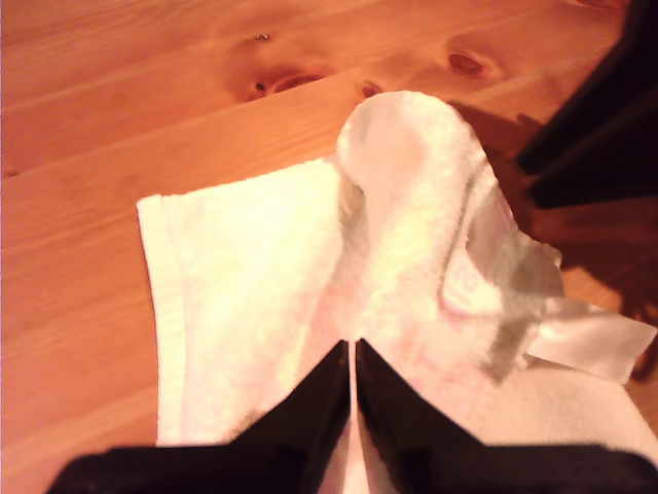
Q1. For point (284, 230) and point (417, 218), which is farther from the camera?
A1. Point (284, 230)

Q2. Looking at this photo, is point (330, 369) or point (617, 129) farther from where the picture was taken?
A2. Point (617, 129)

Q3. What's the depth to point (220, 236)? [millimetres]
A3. 249 mm

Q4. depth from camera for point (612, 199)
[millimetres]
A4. 168 mm

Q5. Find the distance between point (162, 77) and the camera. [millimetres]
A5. 289 mm

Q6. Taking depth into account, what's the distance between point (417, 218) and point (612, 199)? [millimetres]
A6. 69 mm

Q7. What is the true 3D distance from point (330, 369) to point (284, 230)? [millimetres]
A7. 151 mm

